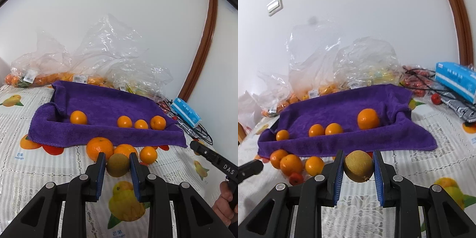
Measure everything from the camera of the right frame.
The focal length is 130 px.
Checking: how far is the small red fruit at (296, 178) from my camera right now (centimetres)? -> about 16.6 centimetres
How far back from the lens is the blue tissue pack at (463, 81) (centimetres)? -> about 22.0 centimetres
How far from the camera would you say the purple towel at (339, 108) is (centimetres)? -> about 36.3 centimetres
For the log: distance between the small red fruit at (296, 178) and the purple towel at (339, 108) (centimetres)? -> about 23.4 centimetres
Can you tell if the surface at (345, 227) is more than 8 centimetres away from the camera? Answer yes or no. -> yes
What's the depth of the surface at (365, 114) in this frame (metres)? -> about 0.229 metres
